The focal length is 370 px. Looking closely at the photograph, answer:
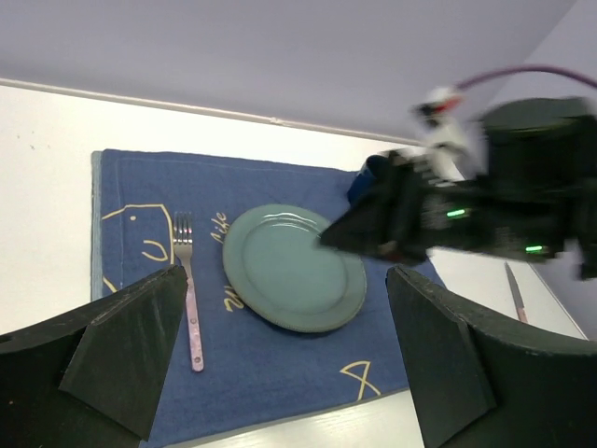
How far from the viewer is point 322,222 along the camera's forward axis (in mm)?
603

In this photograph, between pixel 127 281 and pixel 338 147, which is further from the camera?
pixel 338 147

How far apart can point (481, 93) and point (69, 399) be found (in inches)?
40.90

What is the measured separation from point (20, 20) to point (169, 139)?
10.06 inches

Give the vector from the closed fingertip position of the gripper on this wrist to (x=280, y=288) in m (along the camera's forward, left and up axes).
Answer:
(0.351, 0.023, -0.065)

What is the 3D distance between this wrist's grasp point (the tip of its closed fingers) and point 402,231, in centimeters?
18.3

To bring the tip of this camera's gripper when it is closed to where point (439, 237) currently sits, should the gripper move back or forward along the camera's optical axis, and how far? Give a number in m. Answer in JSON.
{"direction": "forward", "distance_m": 0.152}

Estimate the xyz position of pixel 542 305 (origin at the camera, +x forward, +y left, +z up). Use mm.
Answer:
(713, -476, -151)

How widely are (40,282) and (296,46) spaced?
561mm

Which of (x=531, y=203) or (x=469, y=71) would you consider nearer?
(x=531, y=203)

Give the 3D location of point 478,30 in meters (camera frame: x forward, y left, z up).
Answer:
(0.755, -0.370, 0.416)

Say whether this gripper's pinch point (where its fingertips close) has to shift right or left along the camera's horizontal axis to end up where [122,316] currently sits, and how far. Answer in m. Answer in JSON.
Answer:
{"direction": "left", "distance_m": 0.042}

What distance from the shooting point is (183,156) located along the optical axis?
58.5cm

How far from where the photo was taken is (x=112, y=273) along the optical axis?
0.427m

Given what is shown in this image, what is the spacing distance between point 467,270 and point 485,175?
0.497 meters

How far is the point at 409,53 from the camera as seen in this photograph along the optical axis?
0.758 metres

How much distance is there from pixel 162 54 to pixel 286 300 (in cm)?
46.9

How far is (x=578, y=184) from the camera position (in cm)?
23.1

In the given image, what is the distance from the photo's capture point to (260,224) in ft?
1.824

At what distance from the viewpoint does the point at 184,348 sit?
15.91 inches

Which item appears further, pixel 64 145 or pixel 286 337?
pixel 64 145

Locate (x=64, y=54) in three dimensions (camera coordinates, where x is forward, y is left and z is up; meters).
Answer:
(0.579, 0.379, 0.280)

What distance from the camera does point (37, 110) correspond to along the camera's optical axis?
1.803 feet

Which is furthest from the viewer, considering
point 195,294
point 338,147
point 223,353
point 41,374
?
point 338,147

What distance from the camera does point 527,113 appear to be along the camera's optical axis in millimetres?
236

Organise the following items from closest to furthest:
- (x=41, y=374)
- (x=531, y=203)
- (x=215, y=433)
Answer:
(x=41, y=374), (x=531, y=203), (x=215, y=433)

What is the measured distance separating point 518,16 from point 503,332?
0.920 meters
